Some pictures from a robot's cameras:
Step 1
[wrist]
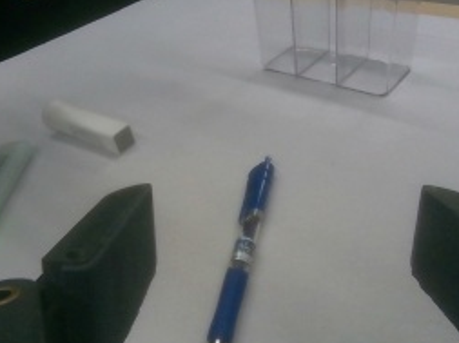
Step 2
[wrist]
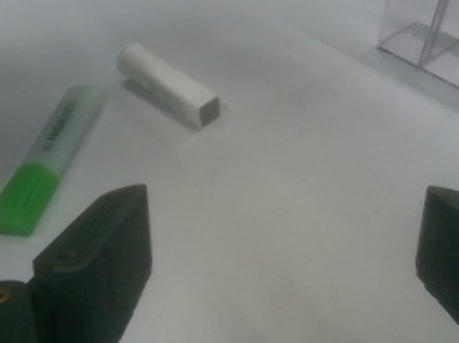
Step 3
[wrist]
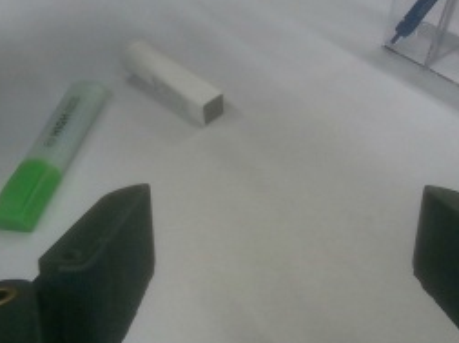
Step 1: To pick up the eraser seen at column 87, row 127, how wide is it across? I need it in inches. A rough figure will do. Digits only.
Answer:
1
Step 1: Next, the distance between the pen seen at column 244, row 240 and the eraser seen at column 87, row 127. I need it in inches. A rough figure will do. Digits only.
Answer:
7
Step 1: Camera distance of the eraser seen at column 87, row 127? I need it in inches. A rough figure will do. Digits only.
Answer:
12
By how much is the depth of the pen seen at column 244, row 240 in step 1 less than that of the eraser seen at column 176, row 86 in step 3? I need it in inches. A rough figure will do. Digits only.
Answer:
2
